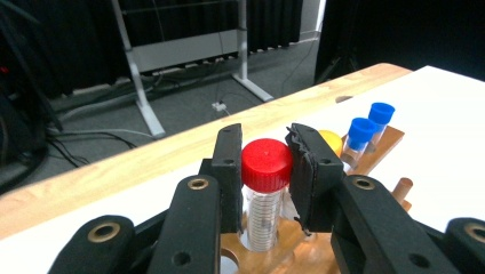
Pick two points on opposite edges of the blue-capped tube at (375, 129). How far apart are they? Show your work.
True size ≈ 4.2 cm
Endpoints: (368, 152), (384, 103)
Size in the image = √((384 − 368)² + (152 − 103)²) = 52 px
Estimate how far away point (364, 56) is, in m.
1.357
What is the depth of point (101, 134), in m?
1.425
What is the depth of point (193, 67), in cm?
212.6
